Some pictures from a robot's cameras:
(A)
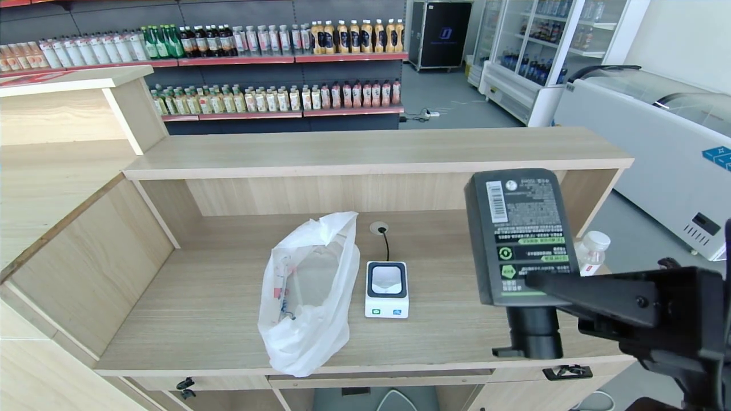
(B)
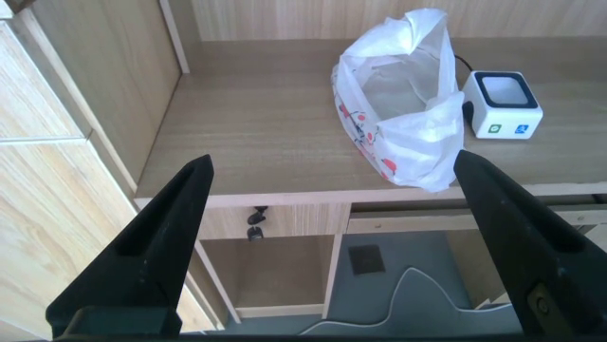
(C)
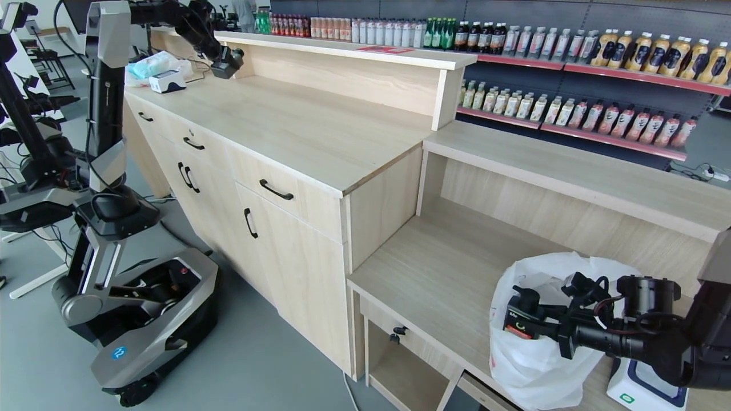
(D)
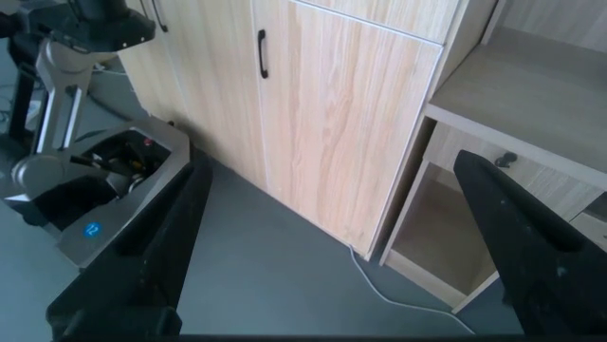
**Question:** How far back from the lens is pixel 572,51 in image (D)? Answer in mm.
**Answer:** 711

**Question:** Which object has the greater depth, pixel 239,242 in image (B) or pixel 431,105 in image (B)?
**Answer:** pixel 239,242 in image (B)

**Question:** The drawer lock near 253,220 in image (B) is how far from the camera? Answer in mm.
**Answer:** 468

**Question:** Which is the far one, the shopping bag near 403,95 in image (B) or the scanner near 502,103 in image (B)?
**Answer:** shopping bag

